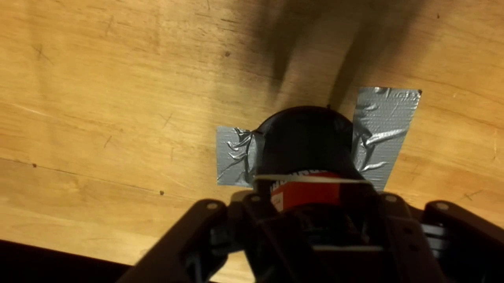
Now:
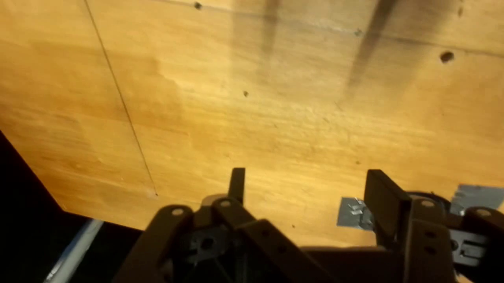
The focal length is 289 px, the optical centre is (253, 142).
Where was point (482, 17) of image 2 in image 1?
out of view
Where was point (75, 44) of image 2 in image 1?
out of view
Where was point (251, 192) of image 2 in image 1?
[91, 131]
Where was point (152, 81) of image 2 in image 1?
out of view
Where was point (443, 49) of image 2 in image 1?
out of view
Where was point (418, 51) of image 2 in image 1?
out of view
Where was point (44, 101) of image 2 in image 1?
out of view
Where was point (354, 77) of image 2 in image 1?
out of view
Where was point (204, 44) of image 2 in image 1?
out of view
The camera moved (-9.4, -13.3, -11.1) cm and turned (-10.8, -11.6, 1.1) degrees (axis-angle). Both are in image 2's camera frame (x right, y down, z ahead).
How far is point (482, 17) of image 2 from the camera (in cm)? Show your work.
Same point in image 1: out of view, so can't triangulate
Depth by eye ≈ 20.1 cm
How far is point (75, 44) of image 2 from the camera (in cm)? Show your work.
Same point in image 1: out of view, so can't triangulate
Depth by eye ≈ 29.3 cm
